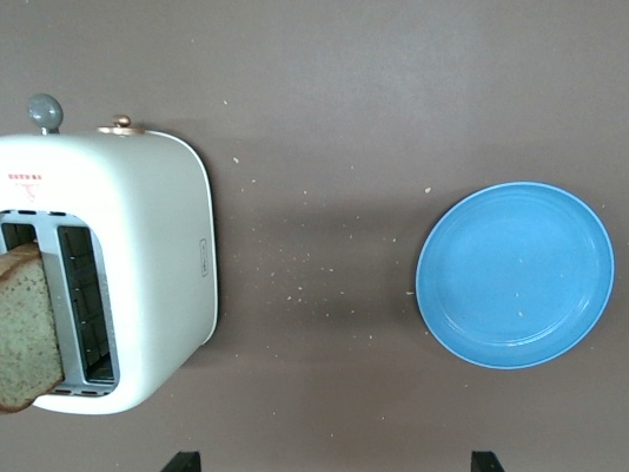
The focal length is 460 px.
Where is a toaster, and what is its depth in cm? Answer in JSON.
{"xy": [112, 200], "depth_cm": 31.7}
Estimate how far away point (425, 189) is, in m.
0.462
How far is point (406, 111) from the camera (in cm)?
44.0
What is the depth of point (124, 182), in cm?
32.8
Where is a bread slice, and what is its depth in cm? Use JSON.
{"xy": [24, 362], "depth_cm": 32.3}
